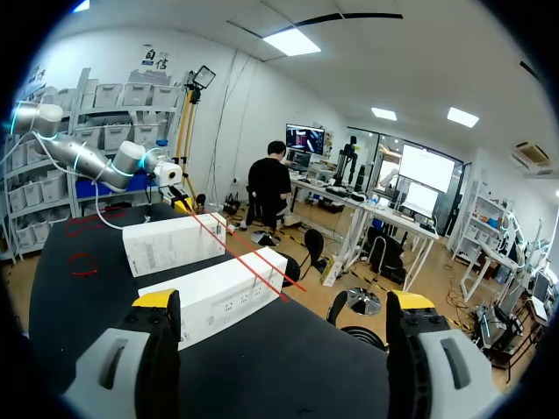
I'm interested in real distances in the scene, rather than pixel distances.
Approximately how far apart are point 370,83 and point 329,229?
2729 mm

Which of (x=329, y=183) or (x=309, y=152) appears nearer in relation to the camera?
(x=329, y=183)

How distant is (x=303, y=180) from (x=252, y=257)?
189.1cm

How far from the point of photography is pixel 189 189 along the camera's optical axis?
8.016 ft

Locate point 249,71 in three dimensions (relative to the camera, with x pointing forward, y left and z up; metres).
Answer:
(2.394, 0.503, 2.274)

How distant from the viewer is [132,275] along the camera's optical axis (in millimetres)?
322

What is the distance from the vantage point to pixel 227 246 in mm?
1943

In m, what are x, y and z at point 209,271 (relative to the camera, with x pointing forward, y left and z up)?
(0.283, 0.118, -0.103)

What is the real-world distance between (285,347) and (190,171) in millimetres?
2592

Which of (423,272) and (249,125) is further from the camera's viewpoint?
(249,125)

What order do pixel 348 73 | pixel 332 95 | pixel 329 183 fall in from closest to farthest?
pixel 329 183
pixel 348 73
pixel 332 95

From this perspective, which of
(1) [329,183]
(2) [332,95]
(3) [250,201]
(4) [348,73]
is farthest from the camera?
(2) [332,95]

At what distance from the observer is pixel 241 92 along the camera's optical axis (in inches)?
97.86

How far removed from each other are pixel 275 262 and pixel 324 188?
1708 millimetres

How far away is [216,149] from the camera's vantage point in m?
2.587

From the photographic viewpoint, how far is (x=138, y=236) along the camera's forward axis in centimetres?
31.5

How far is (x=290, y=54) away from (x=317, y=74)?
0.865m

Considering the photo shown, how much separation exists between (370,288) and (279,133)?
3145 mm

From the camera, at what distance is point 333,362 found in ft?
0.787

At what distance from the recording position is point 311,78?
9.694 feet

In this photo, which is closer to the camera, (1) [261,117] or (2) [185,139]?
(2) [185,139]

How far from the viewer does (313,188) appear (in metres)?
1.933

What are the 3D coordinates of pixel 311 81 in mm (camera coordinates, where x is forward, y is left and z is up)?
(3087, -627, 2638)
